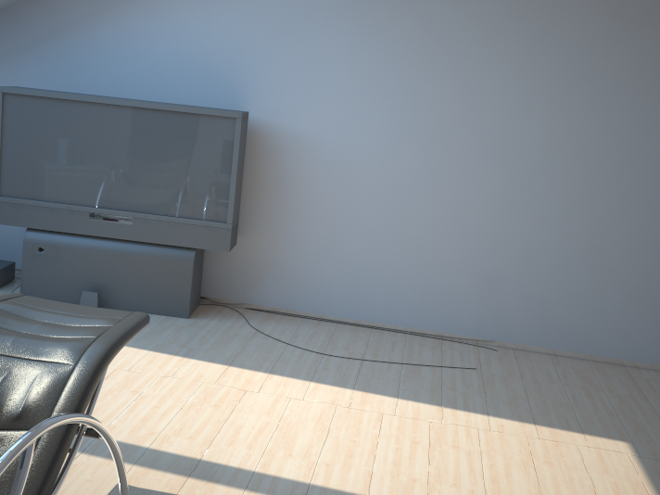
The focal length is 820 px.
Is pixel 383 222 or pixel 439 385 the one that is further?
pixel 383 222

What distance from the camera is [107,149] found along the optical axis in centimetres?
553

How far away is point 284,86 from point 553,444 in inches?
118

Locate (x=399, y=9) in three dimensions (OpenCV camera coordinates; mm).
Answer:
(471, -1607, 5578)

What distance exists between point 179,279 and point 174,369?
1.08m

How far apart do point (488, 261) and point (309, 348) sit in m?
1.43

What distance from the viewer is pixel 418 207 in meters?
5.79

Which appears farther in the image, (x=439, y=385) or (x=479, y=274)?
(x=479, y=274)

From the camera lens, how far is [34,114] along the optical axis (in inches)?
217

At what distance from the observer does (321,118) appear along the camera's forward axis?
18.9 feet

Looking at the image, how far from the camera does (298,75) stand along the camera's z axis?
574 centimetres

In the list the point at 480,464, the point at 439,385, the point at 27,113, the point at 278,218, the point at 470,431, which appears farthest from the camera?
the point at 278,218

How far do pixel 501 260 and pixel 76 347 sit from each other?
11.9 feet

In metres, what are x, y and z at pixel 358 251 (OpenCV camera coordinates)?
(0.20, 0.03, 5.91)

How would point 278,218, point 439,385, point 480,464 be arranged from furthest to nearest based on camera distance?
point 278,218 → point 439,385 → point 480,464

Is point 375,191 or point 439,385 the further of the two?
point 375,191

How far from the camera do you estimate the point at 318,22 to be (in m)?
5.66

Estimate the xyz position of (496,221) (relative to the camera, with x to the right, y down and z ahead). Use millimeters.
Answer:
(1147, -183, 5743)

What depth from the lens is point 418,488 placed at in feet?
11.8

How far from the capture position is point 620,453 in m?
4.27

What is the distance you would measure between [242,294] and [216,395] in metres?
1.77

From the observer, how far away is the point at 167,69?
5854mm

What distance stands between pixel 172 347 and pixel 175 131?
1.47m
